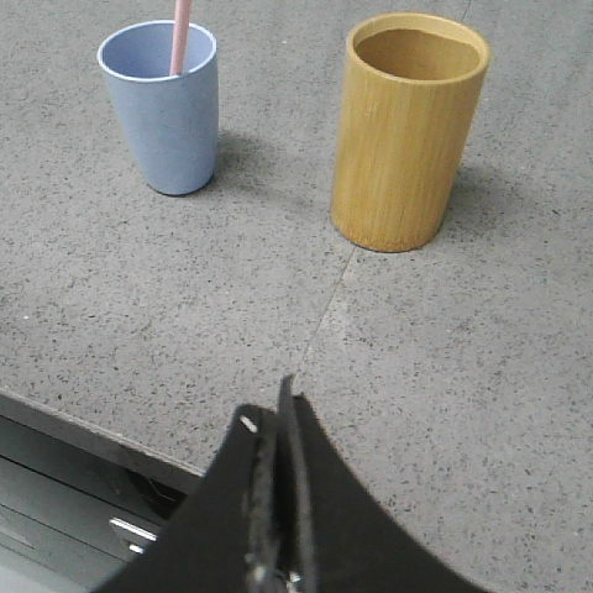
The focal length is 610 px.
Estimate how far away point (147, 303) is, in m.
0.40
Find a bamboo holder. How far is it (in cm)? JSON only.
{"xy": [416, 67], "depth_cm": 39.3}
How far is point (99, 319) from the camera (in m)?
0.39
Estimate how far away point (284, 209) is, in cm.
45.6
